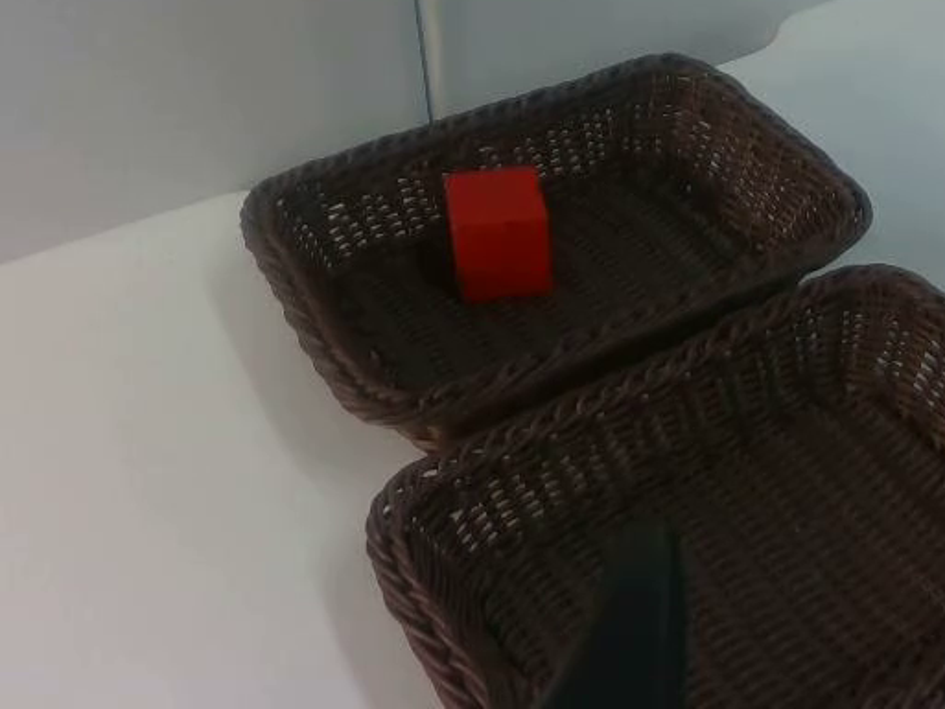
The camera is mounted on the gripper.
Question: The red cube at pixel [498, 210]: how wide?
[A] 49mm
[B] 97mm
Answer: A

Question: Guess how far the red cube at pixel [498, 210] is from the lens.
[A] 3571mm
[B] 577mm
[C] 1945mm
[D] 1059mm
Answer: B

